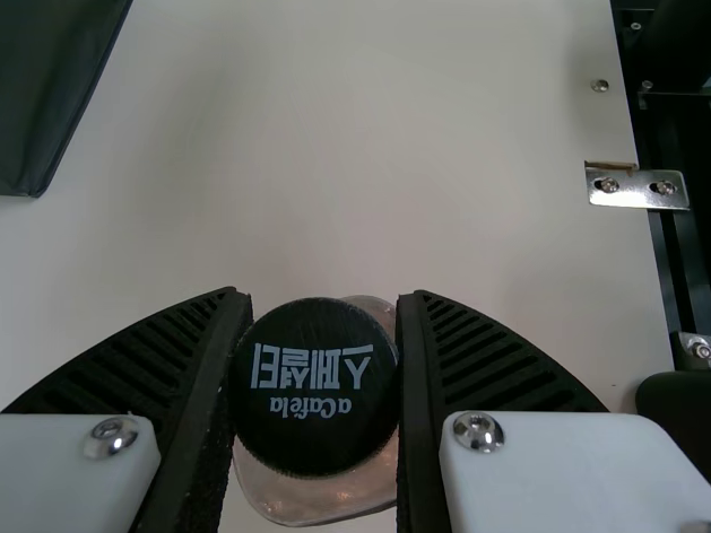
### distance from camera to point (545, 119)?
About 34.6 cm.

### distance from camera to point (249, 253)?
About 31.4 cm.

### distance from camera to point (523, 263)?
About 29.9 cm.

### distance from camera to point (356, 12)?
About 40.6 cm.

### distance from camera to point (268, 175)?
About 34.0 cm.

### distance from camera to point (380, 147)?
About 34.4 cm.

